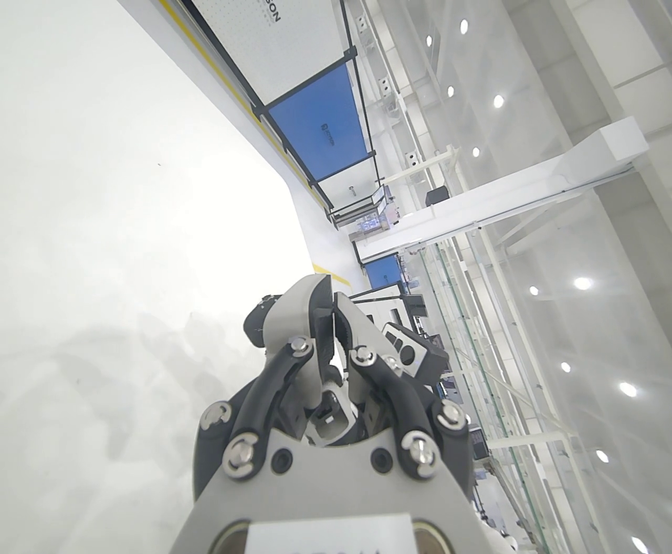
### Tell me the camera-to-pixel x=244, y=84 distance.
1.6m

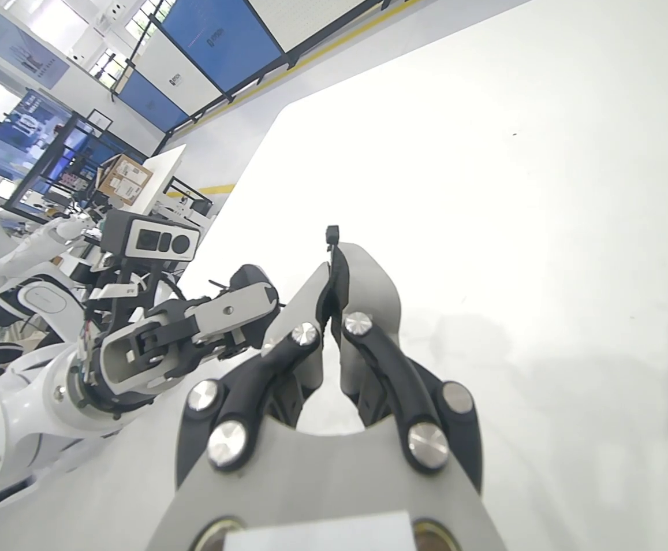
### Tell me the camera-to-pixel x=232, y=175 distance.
2.4m

